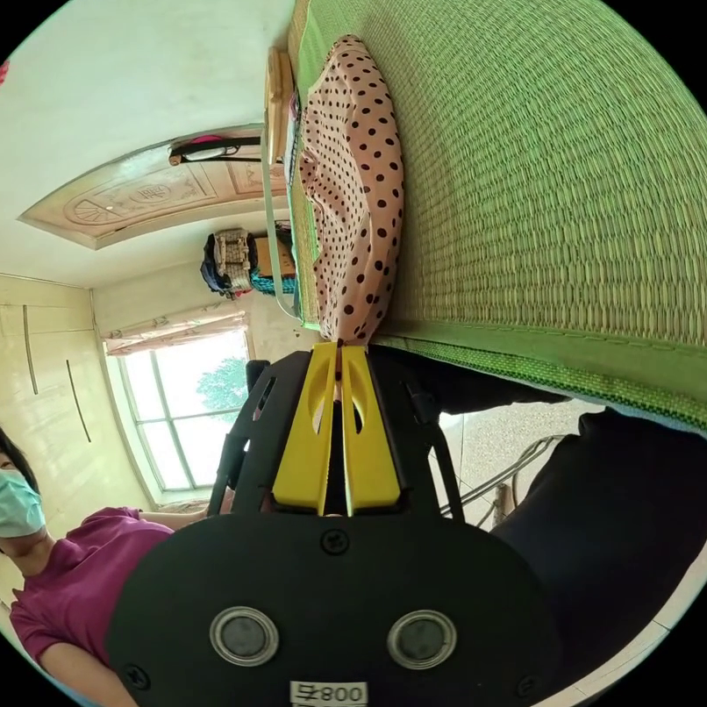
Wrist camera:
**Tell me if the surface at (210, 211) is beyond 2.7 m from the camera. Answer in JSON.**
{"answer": false}

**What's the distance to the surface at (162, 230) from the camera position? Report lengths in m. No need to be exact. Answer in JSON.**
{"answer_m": 1.5}

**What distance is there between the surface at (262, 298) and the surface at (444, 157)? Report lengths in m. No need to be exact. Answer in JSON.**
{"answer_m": 3.0}

